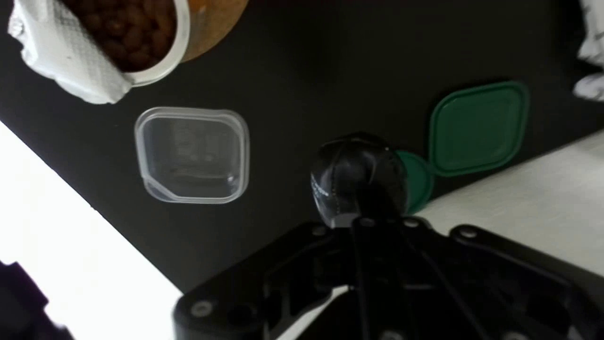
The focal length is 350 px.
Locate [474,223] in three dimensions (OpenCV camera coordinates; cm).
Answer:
(18.0, 5.4, 36.4)

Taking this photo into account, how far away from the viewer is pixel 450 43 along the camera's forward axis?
0.963 feet

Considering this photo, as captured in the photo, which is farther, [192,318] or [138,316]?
[138,316]

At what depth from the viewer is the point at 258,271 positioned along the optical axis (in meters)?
0.099

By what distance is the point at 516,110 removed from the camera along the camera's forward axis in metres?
0.330

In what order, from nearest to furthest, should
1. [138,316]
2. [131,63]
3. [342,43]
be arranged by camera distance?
1. [131,63]
2. [342,43]
3. [138,316]

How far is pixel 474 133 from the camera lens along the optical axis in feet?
1.116

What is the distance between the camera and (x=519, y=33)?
11.53 inches

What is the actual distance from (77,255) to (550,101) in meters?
0.519

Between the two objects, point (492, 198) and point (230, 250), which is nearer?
point (492, 198)

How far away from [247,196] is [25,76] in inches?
8.37

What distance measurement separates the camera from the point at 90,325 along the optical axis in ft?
1.507

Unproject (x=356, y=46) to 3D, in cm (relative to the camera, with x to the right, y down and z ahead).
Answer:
(4.4, -10.4, 28.9)

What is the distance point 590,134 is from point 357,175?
1.071 ft

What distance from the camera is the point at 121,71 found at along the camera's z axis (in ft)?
0.705

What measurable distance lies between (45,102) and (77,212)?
120 mm

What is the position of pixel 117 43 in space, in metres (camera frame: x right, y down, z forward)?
(-0.124, -0.085, 0.230)

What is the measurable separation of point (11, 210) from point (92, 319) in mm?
185

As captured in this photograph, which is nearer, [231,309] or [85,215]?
[231,309]

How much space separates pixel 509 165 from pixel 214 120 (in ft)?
1.001

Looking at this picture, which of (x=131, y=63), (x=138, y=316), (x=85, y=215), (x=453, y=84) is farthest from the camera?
(x=138, y=316)

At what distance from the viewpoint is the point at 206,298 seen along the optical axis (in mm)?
88

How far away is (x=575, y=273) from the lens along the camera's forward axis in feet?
0.326
